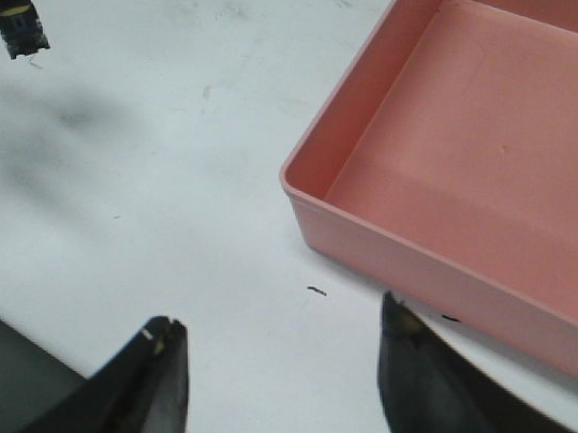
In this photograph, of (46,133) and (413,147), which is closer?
(413,147)

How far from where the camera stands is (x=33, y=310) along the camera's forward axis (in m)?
0.404

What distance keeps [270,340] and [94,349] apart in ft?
0.427

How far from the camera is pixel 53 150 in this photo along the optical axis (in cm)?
47.1

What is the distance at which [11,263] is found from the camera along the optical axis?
16.64 inches

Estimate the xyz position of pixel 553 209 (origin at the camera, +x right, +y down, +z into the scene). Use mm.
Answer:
(202, -6, 416)

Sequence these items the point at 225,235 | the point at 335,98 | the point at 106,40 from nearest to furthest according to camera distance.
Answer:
the point at 335,98, the point at 225,235, the point at 106,40

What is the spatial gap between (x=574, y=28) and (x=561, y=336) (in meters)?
0.318

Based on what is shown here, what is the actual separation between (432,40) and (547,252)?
0.221 meters

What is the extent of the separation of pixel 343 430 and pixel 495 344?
12.1cm

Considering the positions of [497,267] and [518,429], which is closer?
[518,429]

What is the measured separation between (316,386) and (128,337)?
0.469 ft

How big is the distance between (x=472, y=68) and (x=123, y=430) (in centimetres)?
47.5

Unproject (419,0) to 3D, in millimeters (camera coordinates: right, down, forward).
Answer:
(109, -180, 444)

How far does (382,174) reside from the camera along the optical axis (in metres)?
0.437

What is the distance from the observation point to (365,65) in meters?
0.385

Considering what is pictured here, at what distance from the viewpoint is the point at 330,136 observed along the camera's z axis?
1.252 ft

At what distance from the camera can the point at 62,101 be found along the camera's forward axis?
0.495m

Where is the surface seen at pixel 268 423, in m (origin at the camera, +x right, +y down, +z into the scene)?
(-0.014, 0.140, 0.361)

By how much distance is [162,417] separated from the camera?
96 millimetres

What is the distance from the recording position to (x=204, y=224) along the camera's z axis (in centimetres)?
43.0

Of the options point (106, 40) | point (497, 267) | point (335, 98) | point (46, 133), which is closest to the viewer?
point (335, 98)

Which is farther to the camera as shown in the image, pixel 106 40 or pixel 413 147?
pixel 106 40
